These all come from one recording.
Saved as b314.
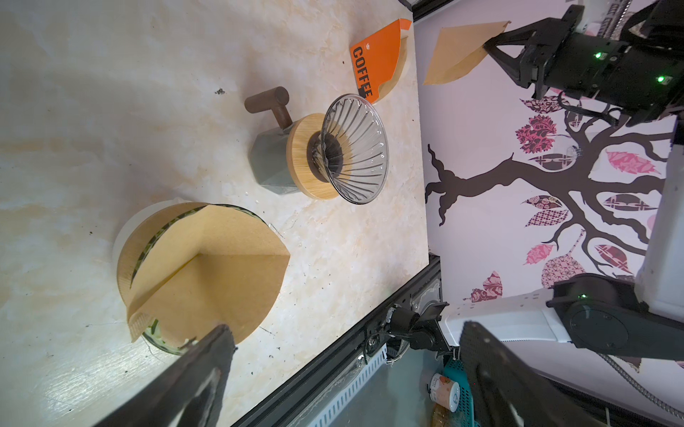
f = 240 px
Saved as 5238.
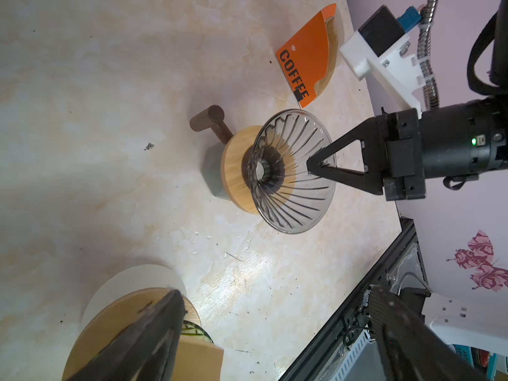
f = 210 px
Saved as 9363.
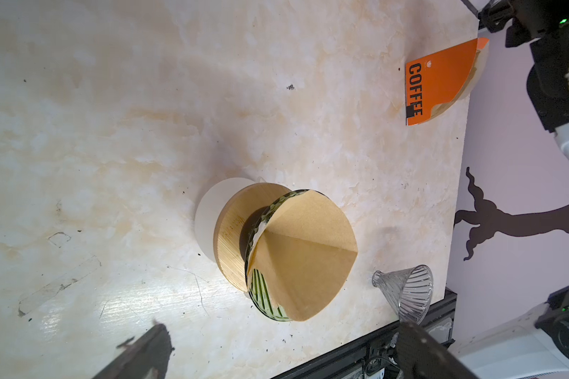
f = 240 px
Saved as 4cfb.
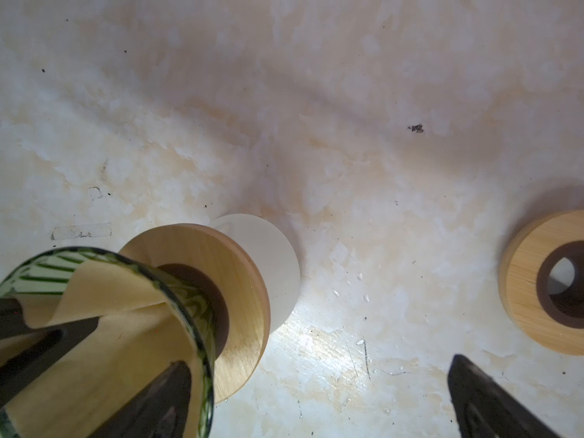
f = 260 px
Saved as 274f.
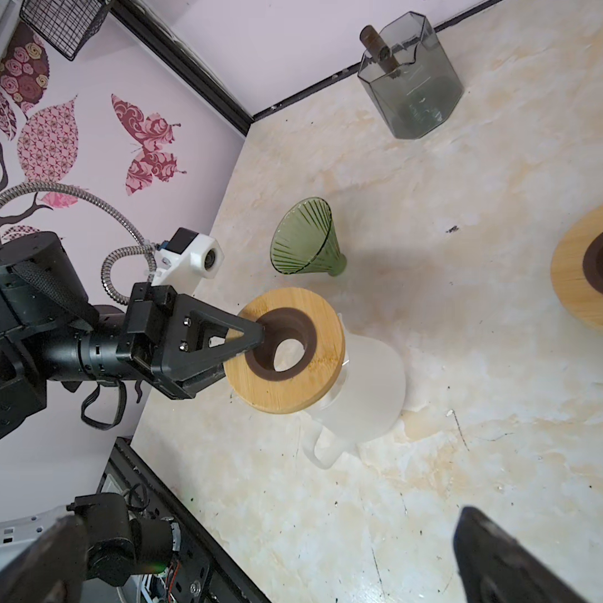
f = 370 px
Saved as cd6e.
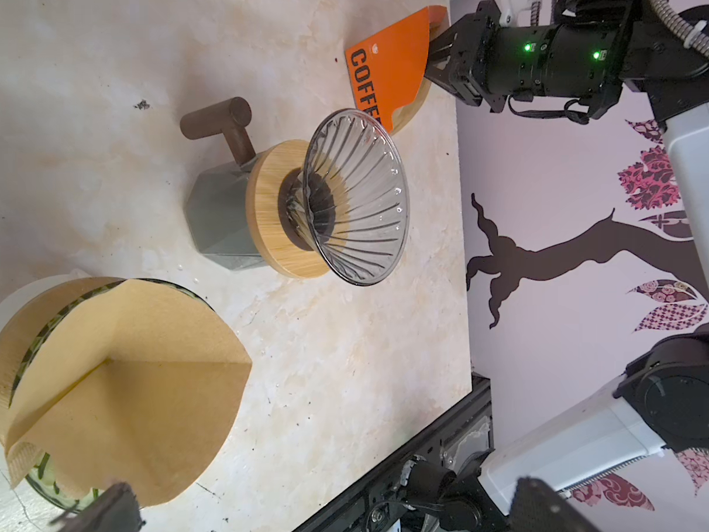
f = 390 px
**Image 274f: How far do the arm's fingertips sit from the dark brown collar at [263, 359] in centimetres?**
I estimate 22.1cm.

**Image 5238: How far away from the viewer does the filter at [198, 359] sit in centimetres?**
Its depth is about 16.2cm.

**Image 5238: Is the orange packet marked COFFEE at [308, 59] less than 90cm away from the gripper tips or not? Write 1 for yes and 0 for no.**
1

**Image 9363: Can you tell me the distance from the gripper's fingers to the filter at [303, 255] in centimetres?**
It measures 12.8cm.

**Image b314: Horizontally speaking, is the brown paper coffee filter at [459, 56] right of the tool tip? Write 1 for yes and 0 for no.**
1

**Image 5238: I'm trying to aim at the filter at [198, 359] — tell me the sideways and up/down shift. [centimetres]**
Move the gripper 5.7cm to the left and 9.8cm down.

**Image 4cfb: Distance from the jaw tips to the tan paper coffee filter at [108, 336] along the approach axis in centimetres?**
2.8cm or so.

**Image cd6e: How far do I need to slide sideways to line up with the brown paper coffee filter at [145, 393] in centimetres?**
Best guess: 9.6cm to the left.

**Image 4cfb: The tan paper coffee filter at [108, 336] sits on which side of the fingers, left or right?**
Left, judging by the image.

